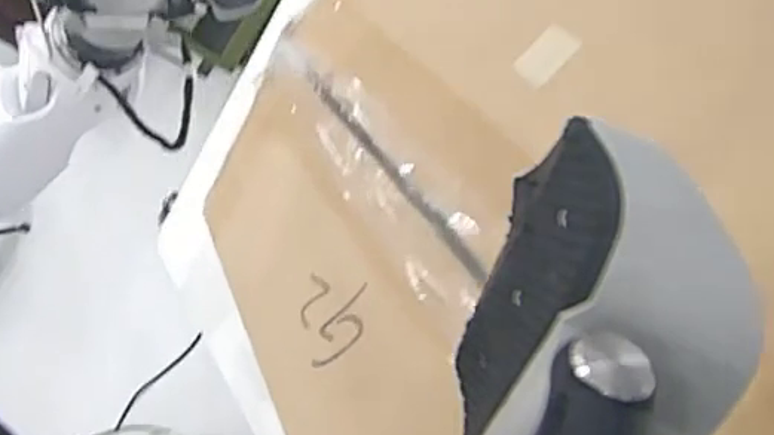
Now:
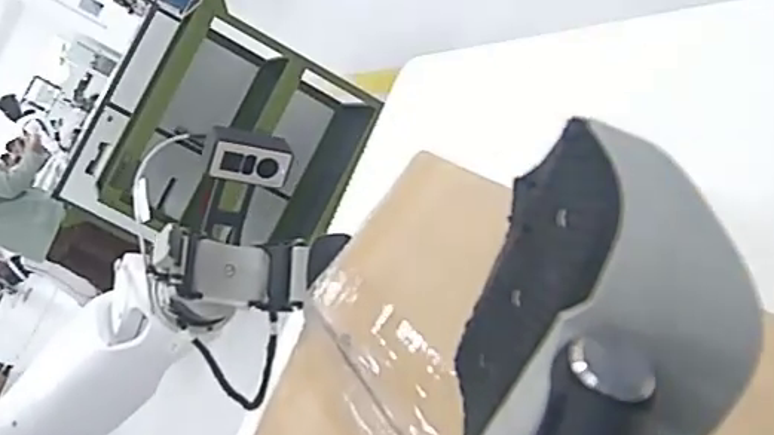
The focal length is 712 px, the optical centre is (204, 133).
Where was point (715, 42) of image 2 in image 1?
out of view
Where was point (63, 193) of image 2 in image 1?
out of view
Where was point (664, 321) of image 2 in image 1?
moved
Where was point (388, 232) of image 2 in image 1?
out of view
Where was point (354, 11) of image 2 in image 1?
out of view
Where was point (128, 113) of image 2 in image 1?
out of view
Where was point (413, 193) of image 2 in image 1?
out of view
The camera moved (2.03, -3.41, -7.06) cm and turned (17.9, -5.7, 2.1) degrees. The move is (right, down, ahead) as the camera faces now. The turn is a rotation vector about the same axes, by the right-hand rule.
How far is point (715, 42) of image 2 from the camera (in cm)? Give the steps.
In image 1: out of view, so can't triangulate
Depth by eye ≈ 46.9 cm
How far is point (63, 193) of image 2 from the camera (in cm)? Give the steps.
In image 1: out of view, so can't triangulate
Depth by eye ≈ 223.5 cm
